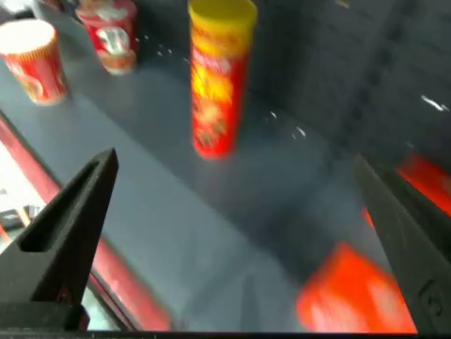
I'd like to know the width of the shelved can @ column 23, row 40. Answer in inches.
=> It measures about 3.3 in.
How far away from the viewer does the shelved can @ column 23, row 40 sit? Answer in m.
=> 0.463 m from the camera.
